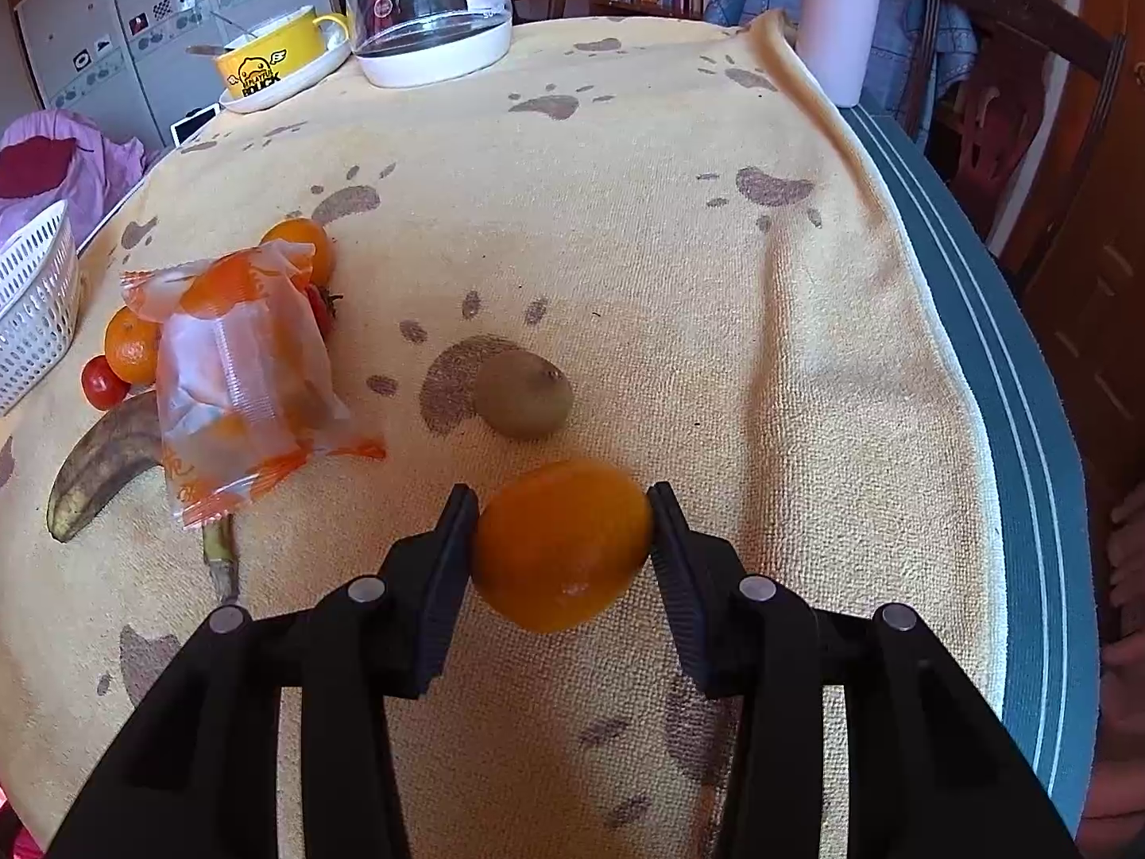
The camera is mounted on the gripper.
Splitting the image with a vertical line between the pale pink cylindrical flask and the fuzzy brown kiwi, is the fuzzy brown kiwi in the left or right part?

Left.

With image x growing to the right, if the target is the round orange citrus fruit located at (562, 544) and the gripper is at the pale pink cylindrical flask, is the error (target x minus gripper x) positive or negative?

Negative.

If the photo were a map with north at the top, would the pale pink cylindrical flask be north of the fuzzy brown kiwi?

Yes.

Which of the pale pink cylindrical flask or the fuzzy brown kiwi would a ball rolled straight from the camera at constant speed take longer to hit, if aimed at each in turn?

The pale pink cylindrical flask.

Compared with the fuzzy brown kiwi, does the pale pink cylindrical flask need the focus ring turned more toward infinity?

Yes.

